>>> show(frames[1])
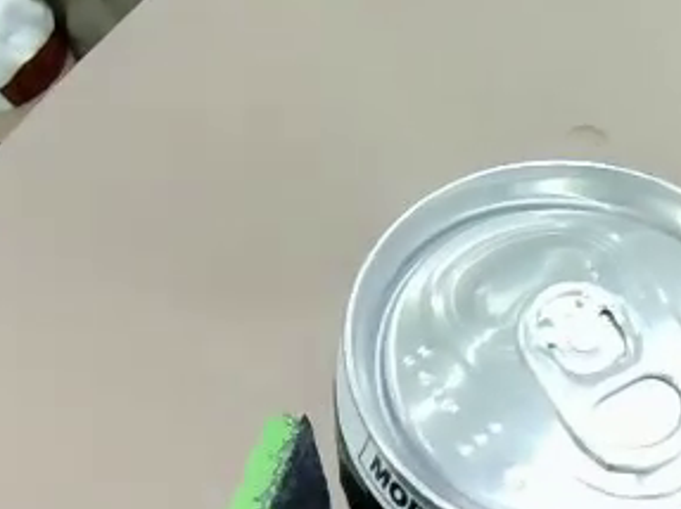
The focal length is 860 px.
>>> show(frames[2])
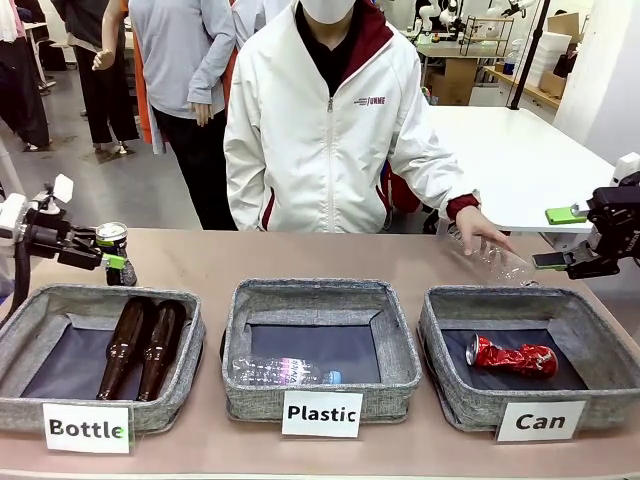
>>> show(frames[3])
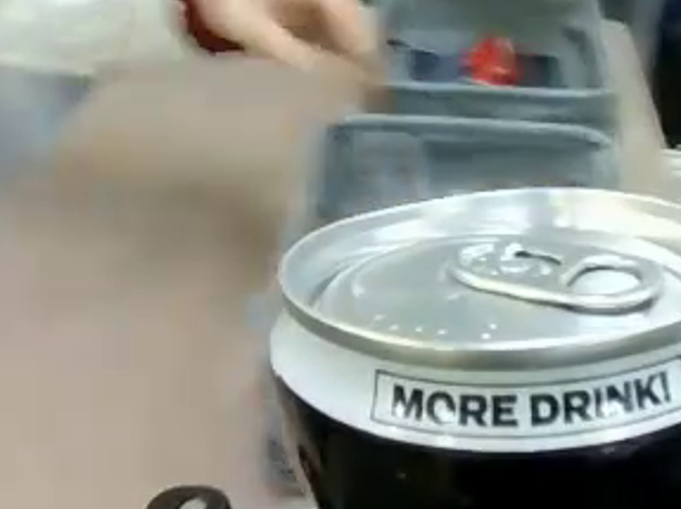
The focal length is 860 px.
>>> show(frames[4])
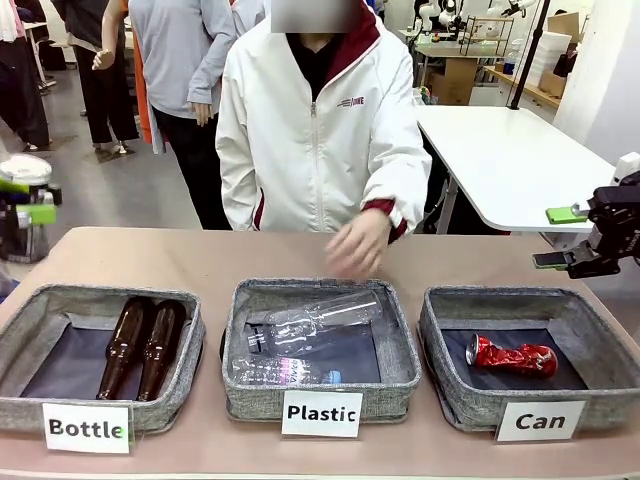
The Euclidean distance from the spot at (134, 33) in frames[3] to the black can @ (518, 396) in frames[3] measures 57 centimetres.
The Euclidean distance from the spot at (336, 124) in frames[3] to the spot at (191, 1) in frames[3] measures 14 centimetres.
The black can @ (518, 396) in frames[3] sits 9 centimetres from the camera.
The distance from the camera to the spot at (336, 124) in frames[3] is 64 centimetres.
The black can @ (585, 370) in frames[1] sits 9 centimetres from the camera.
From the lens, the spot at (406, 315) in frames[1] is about 9 centimetres away.
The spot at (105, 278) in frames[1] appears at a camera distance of 25 centimetres.
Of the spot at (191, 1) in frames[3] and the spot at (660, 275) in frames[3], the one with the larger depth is the spot at (191, 1) in frames[3].
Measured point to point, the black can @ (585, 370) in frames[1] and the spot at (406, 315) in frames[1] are 2 centimetres apart.
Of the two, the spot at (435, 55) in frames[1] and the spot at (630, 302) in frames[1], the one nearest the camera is the spot at (630, 302) in frames[1].
